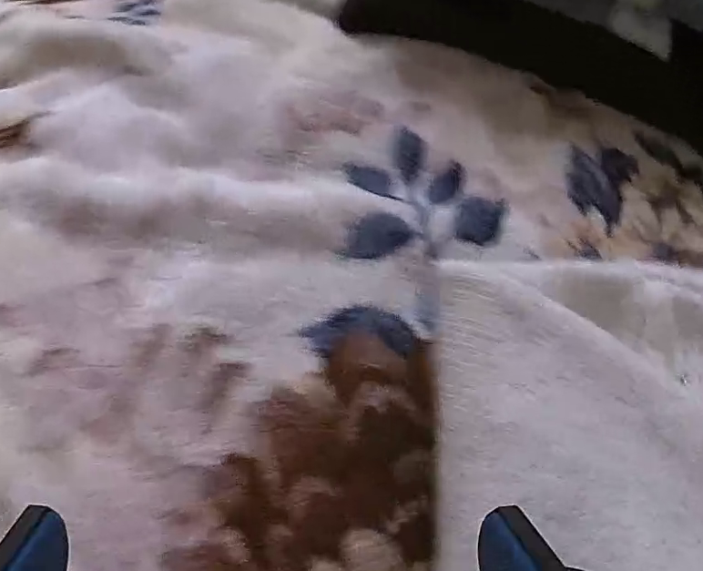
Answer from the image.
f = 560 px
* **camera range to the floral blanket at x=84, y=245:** 0.19 m
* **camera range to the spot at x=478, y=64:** 0.25 m
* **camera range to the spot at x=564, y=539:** 0.15 m
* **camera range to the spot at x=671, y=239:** 0.22 m
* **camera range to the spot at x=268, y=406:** 0.17 m
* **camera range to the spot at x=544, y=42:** 0.24 m
